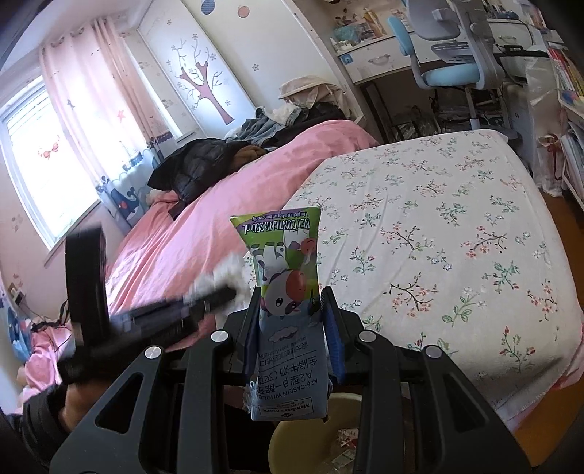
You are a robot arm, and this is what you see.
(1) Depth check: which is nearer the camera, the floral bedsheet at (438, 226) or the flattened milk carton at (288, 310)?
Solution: The flattened milk carton
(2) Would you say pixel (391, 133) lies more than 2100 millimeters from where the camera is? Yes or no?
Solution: No
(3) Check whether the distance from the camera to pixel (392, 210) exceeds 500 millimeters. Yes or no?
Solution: No
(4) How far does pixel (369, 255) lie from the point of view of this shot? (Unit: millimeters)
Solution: 263 millimeters
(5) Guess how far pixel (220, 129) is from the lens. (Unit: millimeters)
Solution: 1594 millimeters
